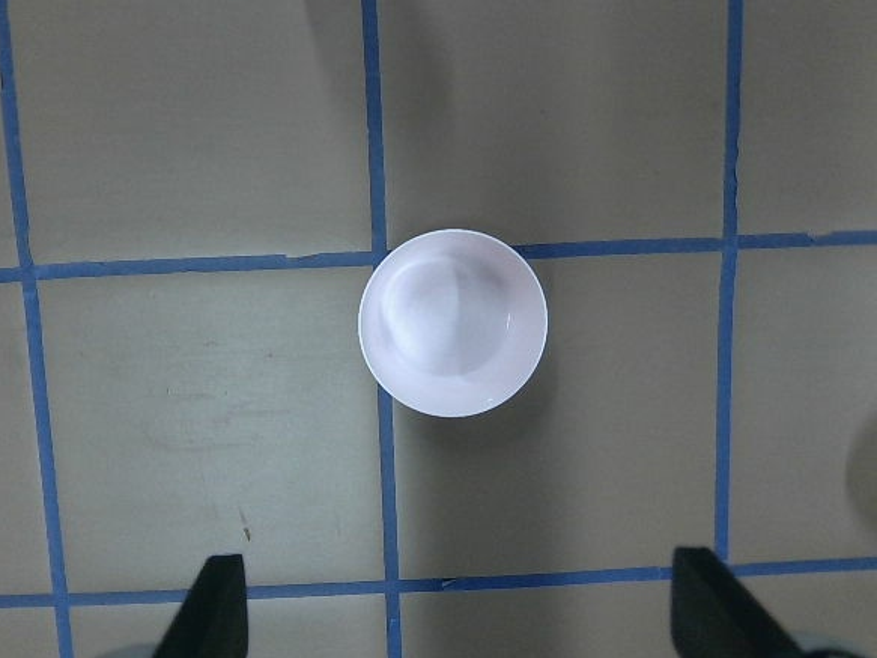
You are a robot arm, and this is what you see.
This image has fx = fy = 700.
The pink bowl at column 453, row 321: how far in front of the fingers, along the direction the hand points? No need to be exact.
Answer:
Approximately 13 in.
Is the pointing axis of your fingers within 2 in of the pink bowl? Write 1 for yes and 0 for no.
Answer:
1
